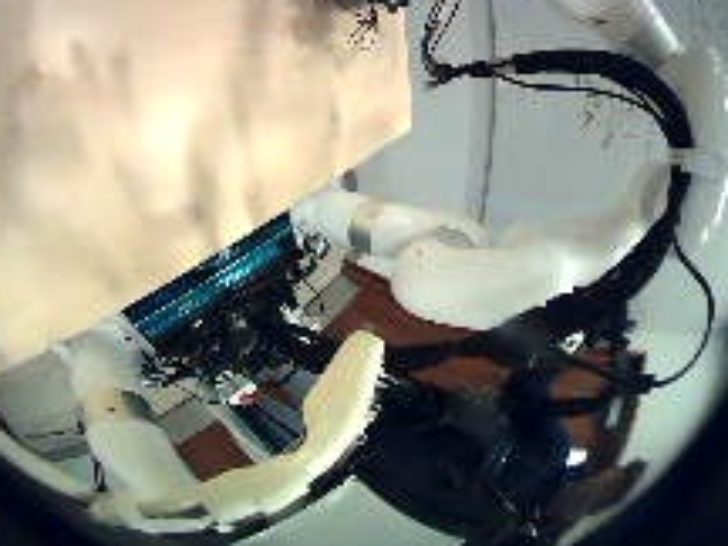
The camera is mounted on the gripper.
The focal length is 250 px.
Work out how far the spot at 149,274 is from the camera's viewpoint. 0.263 m
What's farther from the viewpoint: the spot at 109,220 or the spot at 352,28? the spot at 352,28
Which one is more in the foreground, the spot at 473,35 or the spot at 271,230? the spot at 271,230
is the spot at 153,278 further away than 0.2 m from cam yes
What's the camera's distance to the spot at 207,224? 0.292 m
